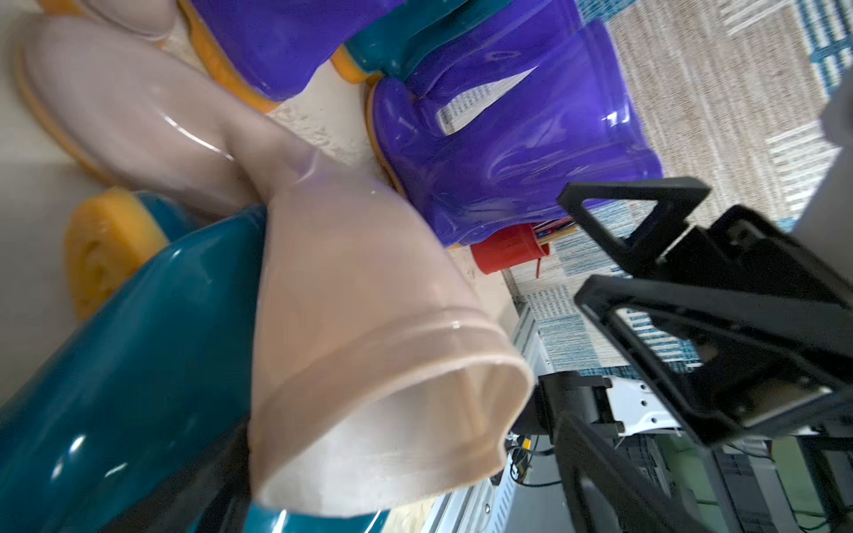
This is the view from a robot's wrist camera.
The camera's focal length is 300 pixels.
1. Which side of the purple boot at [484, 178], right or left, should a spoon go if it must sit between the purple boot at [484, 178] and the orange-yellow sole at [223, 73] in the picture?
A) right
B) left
B
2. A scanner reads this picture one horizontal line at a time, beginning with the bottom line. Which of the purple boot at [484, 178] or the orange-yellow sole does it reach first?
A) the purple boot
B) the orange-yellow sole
A
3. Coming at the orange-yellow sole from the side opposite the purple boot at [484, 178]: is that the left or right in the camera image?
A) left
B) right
A
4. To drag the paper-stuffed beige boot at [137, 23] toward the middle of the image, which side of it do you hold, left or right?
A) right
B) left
A
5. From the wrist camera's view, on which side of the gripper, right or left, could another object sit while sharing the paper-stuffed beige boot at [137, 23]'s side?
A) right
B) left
B
